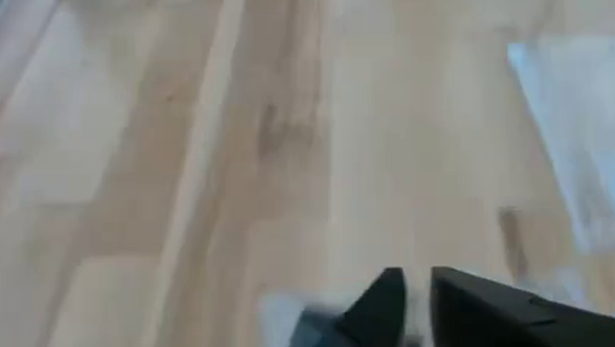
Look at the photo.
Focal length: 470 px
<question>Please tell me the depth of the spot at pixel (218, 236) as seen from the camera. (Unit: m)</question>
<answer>0.254</answer>
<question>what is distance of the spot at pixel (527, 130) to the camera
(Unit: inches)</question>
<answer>10.6</answer>
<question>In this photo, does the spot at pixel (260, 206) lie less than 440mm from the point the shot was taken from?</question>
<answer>yes</answer>
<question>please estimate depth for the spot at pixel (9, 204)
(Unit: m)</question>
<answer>0.287</answer>
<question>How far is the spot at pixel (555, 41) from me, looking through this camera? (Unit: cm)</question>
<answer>31.4</answer>
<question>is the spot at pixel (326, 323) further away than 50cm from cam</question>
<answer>no</answer>
